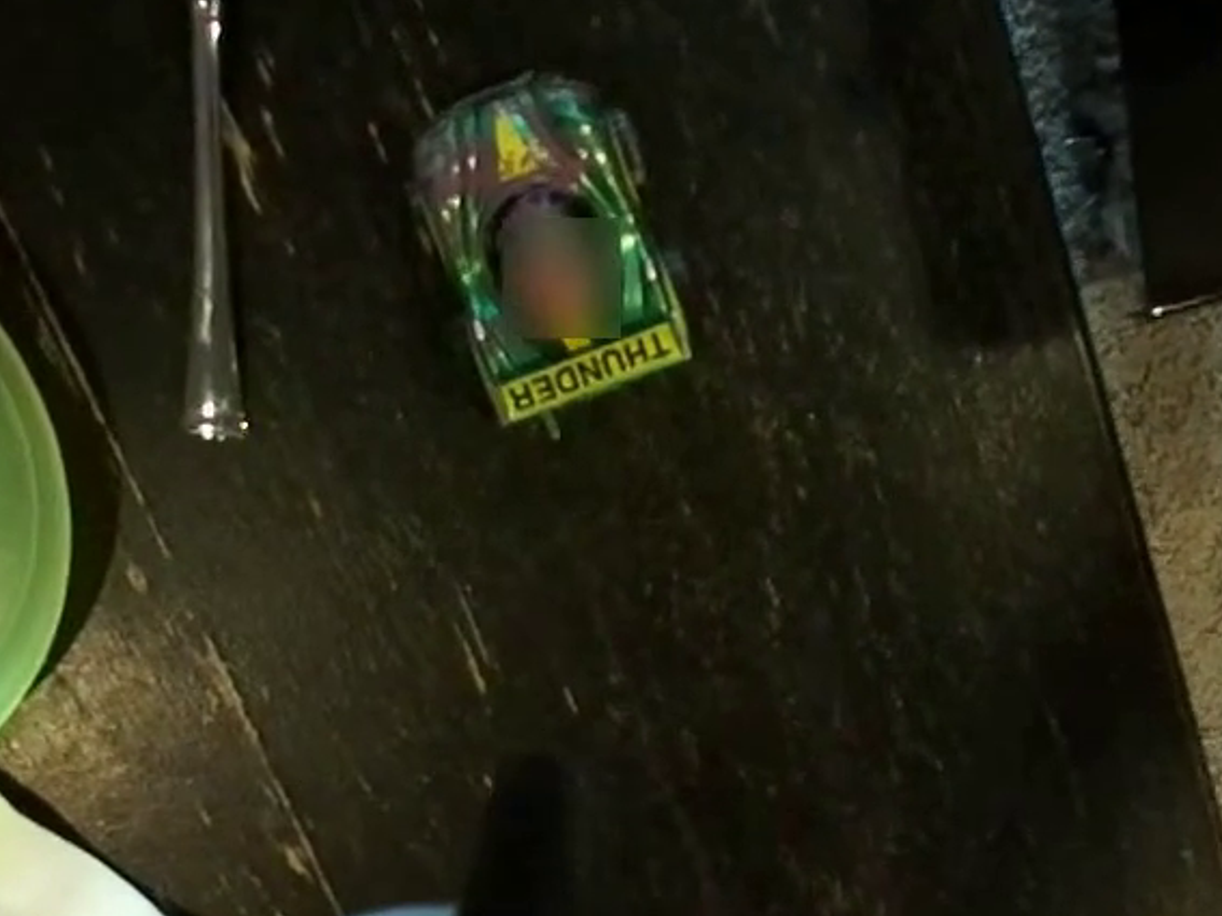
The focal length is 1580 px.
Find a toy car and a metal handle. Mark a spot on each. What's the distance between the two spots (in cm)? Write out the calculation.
Toy car: at (531, 151), depth ≈ 39.0 cm
Metal handle: at (214, 417), depth ≈ 43.1 cm
Offset in the image plane ≈ 10.9 cm
Depth offset = 43.1 − 39.0 = 4.1 cm
Straight-line distance = √(offset in the image plane² + depth offset²) = √(10.9² + 4.1²) = 11.6 cm
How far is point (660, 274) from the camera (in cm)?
39.9
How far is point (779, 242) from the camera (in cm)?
43.1
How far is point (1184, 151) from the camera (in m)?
0.71
